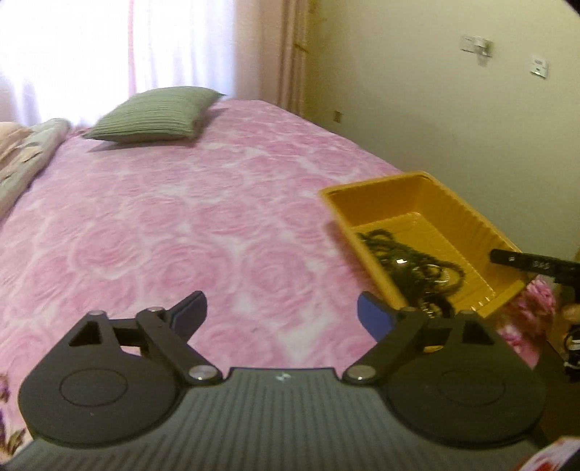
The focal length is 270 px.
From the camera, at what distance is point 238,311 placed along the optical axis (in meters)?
0.285

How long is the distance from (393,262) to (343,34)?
1991 mm

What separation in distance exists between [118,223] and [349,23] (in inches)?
78.54

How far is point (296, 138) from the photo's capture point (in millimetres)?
753

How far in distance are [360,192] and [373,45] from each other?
1625 millimetres

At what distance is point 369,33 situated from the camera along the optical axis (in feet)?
4.576

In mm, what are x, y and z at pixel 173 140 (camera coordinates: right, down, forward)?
(-341, -276, 765)

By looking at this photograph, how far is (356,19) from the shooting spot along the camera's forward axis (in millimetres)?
1425

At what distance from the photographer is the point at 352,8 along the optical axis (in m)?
1.408

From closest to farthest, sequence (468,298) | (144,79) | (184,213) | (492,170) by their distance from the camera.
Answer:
(468,298), (184,213), (492,170), (144,79)

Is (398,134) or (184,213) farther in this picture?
(398,134)

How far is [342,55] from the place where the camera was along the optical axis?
1699mm

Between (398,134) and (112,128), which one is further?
(398,134)

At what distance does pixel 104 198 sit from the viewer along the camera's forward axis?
47.2 centimetres

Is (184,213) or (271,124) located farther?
(271,124)

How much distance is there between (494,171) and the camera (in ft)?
3.289

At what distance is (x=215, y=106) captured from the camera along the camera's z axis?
1.088 meters

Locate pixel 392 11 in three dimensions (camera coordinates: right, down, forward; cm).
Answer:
(67.7, -134.0, 115.5)

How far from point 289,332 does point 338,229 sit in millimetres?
197

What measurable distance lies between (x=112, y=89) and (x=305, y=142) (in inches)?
57.49

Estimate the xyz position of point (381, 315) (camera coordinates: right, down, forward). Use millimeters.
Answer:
(44, 38, 111)

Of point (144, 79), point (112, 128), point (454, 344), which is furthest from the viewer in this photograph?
point (144, 79)

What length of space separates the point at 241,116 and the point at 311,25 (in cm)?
136.8
